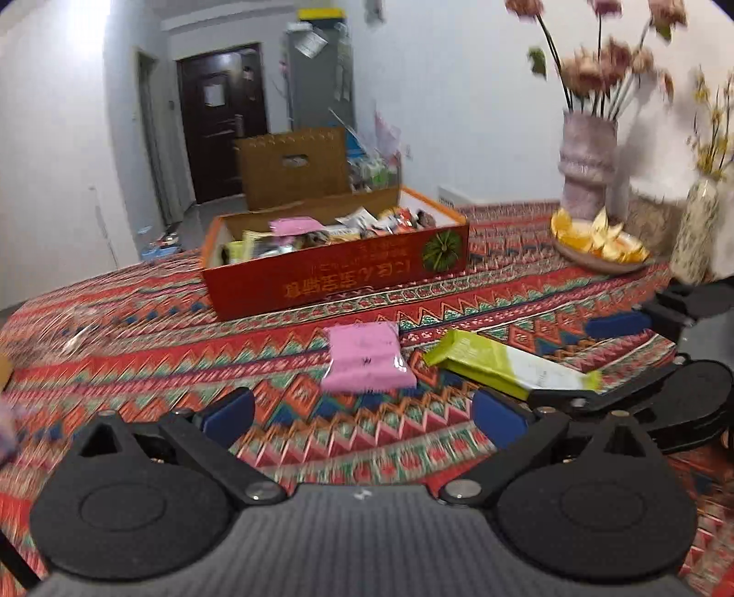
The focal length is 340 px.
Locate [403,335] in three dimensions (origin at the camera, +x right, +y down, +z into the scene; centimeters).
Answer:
(3.7, 2.9, 33.0)

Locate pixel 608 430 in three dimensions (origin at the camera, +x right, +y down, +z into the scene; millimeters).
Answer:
(67, 34, 71)

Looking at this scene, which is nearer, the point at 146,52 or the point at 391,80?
the point at 391,80

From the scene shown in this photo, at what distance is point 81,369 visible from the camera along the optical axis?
0.980 ft

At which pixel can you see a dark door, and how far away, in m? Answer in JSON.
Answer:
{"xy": [220, 120], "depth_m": 3.675}

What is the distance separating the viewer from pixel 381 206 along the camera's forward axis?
573mm

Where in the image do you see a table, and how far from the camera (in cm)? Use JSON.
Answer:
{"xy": [528, 285], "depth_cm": 39.5}

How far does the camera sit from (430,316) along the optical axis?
35.4cm

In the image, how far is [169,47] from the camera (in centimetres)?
287.7

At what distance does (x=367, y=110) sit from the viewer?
2292 millimetres

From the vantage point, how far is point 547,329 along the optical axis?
1.043 ft

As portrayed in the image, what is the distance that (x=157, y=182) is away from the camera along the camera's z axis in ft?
9.41

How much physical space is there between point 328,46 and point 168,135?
87.78 inches

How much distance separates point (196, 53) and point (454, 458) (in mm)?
4872

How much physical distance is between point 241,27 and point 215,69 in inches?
25.60

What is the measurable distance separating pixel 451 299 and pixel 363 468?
22.8cm

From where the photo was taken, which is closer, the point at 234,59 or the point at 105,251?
the point at 105,251

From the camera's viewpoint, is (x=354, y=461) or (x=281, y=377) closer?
(x=354, y=461)

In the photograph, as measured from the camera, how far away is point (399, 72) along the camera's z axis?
159.2 centimetres
